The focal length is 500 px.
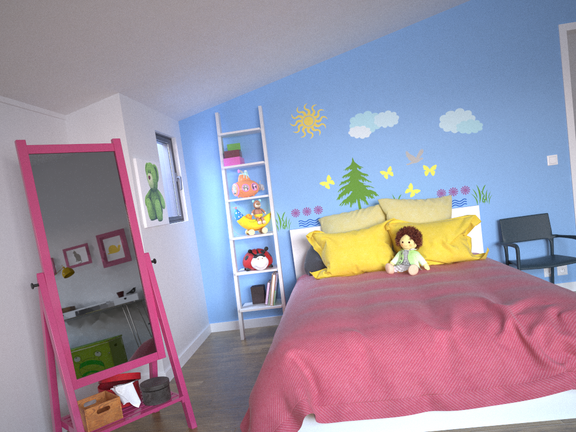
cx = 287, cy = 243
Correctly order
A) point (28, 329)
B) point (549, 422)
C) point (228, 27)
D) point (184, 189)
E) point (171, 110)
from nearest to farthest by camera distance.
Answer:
point (549, 422) < point (28, 329) < point (228, 27) < point (171, 110) < point (184, 189)

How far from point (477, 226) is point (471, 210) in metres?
0.14

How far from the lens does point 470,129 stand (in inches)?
159

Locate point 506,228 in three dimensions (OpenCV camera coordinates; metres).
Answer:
(1.76, -0.12, 4.02)

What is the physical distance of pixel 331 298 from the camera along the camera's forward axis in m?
2.83

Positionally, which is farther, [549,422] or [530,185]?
[530,185]

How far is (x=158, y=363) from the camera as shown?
3179mm

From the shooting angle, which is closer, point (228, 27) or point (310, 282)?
point (228, 27)

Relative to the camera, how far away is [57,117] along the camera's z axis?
9.76 ft

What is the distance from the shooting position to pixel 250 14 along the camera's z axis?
2633 mm

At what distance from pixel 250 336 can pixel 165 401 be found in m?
1.66

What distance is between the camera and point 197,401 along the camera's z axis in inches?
111

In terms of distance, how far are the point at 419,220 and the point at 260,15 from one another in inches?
74.5

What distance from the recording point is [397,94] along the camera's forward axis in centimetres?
406

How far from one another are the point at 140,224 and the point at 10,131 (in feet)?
2.89

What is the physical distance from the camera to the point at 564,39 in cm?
391

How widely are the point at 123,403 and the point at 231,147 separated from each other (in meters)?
2.28

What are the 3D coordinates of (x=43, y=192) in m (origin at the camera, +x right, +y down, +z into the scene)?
(-1.11, -0.23, 2.26)

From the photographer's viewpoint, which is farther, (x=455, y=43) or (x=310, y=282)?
(x=455, y=43)

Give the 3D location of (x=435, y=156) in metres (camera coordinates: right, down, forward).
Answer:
(1.21, -0.72, 4.08)

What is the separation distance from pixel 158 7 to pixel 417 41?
2.50 m

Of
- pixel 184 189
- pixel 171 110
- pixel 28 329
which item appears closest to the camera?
pixel 28 329

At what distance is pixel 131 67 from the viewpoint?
8.93ft
